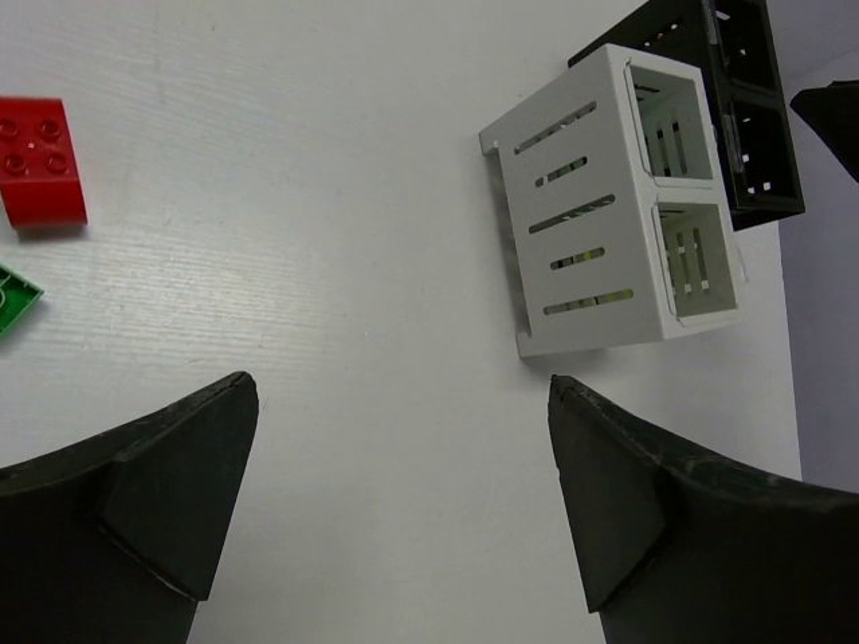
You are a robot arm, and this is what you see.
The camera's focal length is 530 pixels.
<question>how far is the hand from the red lego seen at 40,184 at the finger tips</question>
<answer>It's 209 millimeters.</answer>
